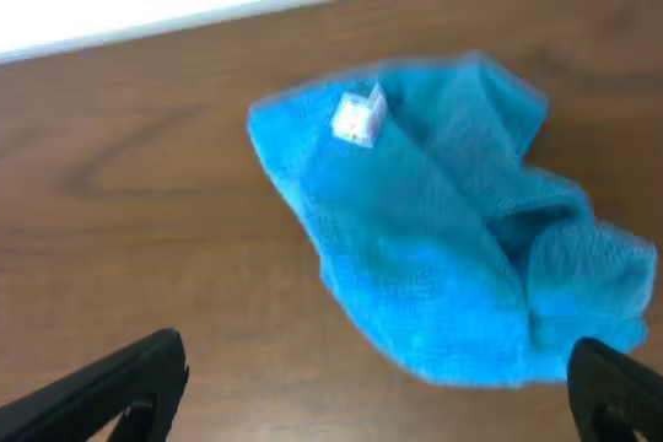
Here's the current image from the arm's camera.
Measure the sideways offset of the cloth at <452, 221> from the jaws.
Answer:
Right: 1.4 in.
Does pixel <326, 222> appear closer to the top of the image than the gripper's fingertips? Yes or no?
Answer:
Yes.
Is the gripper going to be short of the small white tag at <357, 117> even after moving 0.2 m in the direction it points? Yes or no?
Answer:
No.
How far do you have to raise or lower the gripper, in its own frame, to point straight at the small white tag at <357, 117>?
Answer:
Up: 1.4 in.
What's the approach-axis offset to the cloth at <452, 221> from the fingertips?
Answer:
3.6 in.
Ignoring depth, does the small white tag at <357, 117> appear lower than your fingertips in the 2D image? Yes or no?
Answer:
No.
